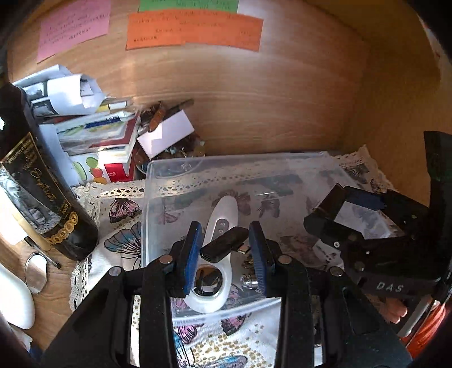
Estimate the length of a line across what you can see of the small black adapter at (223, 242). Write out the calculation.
Physical span ≈ 1.4 cm
Endpoints: (219, 235), (230, 252)
Span in the image = √((230 − 219)² + (252 − 235)²) = 20 px
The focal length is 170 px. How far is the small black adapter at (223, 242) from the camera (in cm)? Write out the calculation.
Depth = focal length × physical span ÷ span in the image = 170 × 1.4 ÷ 20 = 11.9 cm
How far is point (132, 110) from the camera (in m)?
0.159
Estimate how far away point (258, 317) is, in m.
0.133
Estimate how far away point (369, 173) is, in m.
0.328
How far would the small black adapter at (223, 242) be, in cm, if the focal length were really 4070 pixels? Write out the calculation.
Depth = focal length × physical span ÷ span in the image = 4070 × 1.4 ÷ 20 = 284.9 cm
